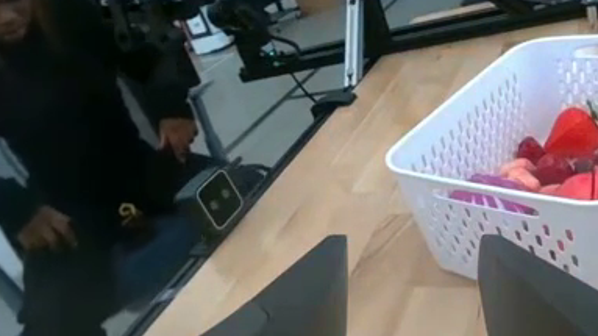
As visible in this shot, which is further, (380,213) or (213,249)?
(213,249)

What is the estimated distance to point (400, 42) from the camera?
76.6cm

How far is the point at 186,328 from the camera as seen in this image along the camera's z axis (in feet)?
1.253

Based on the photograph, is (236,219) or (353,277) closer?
(353,277)

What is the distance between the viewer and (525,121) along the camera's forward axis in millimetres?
360

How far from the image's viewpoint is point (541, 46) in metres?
0.356

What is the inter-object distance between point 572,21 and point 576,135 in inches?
14.69

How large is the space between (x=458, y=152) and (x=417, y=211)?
0.218ft

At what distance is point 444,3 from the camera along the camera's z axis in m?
0.872

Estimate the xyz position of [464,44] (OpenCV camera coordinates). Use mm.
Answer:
(237, -176, 694)

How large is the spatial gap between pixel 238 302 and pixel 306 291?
32.1 centimetres

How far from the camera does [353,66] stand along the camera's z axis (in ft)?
2.358

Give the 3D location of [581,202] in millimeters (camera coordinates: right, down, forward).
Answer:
(115, 14, 192)

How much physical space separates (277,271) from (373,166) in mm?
146

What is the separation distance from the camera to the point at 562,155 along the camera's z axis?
33.3 centimetres

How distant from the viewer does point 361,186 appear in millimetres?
458

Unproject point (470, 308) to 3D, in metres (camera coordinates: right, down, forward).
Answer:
(0.101, 0.083, 0.286)

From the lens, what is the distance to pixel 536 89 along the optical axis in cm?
35.6

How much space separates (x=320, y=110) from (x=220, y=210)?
25.2cm

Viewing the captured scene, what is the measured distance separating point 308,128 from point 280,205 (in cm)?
16.8

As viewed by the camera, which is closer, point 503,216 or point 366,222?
point 503,216

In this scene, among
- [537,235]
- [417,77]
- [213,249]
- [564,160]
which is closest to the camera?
[537,235]

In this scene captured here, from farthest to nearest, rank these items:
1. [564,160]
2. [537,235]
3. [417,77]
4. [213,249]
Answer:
[417,77] > [213,249] > [564,160] > [537,235]
